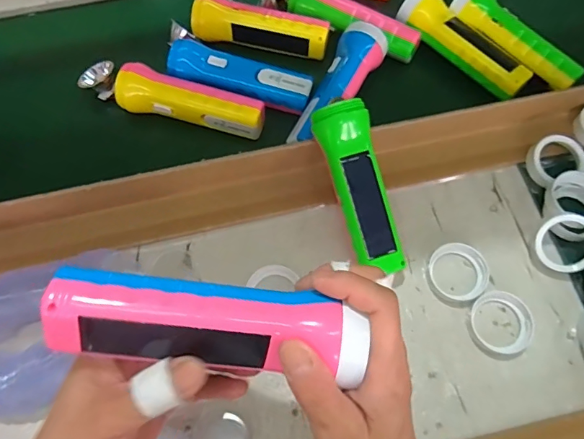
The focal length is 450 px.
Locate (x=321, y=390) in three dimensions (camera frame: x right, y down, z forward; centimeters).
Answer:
(1.4, 8.2, 21.6)

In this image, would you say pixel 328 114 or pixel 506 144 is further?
pixel 506 144

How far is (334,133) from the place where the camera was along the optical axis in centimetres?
39.1

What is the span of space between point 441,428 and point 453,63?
1.271ft

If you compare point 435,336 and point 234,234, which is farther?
point 234,234

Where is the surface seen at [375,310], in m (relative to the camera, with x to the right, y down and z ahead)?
(0.041, 0.045, 0.224)

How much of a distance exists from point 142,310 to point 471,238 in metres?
0.332

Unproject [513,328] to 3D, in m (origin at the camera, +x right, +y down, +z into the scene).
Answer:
(0.200, 0.098, 0.406)

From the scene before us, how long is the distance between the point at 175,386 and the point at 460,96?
18.18 inches

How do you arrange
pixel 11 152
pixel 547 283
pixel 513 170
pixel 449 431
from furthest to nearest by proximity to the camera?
pixel 11 152 > pixel 513 170 > pixel 547 283 > pixel 449 431

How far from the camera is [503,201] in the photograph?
45.1 cm

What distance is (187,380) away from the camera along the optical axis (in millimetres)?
222

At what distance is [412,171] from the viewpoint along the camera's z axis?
1.507ft

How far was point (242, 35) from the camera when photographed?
0.541 meters

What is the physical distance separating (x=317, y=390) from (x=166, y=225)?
0.293 meters

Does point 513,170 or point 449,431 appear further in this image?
point 513,170

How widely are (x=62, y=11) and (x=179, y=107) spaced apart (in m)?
0.262

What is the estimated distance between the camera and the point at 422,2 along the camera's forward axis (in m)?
0.511

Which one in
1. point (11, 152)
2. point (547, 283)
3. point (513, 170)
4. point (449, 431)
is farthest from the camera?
point (11, 152)

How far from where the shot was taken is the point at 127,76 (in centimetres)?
47.2

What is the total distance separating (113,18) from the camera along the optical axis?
0.589 m

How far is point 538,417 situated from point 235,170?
0.342 metres

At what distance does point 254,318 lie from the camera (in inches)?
9.05
